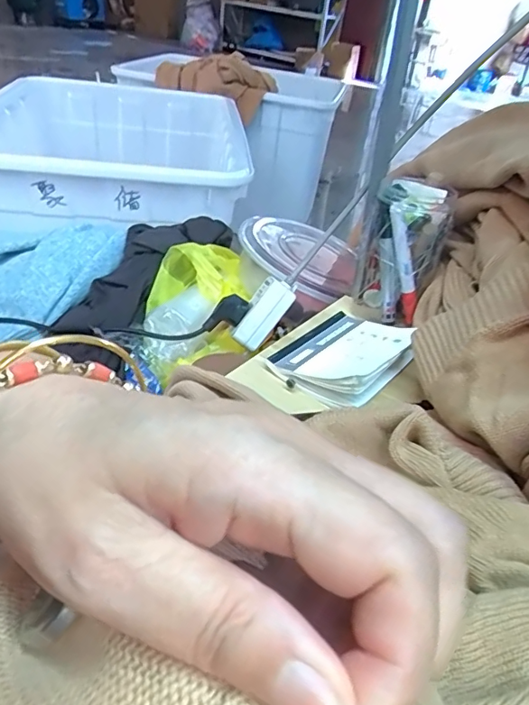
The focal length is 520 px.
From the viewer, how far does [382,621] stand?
10.1cm

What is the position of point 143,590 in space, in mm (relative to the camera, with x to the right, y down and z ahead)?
(-24, 48, 104)

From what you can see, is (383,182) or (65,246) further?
(65,246)

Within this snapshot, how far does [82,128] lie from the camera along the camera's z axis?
1769 mm

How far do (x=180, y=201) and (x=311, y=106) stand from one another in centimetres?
125.4

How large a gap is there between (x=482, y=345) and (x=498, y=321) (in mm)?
22

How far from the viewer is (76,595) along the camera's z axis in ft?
0.348

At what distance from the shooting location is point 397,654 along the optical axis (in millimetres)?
99

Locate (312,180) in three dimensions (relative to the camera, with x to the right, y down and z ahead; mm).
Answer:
(212, -756, 2282)

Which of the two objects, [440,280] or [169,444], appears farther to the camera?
[440,280]

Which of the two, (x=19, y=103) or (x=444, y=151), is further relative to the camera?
(x=19, y=103)

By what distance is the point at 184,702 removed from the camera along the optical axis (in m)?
0.107

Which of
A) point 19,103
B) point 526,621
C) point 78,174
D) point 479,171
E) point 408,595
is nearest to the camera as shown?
point 408,595

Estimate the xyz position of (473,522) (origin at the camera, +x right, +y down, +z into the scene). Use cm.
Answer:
(11.8, 9.6, 29.3)

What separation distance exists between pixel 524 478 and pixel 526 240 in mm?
213

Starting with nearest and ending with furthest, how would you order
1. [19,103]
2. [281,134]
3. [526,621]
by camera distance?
1. [526,621]
2. [19,103]
3. [281,134]

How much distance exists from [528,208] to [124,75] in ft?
6.654

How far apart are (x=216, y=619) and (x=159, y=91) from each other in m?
2.066

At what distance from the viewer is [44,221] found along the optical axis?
116.8 centimetres

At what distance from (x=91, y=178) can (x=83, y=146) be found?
70.1 cm

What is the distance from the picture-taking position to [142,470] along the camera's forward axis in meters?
0.110

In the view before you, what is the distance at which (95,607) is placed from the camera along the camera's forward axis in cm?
10.6

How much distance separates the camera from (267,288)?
2.049 ft
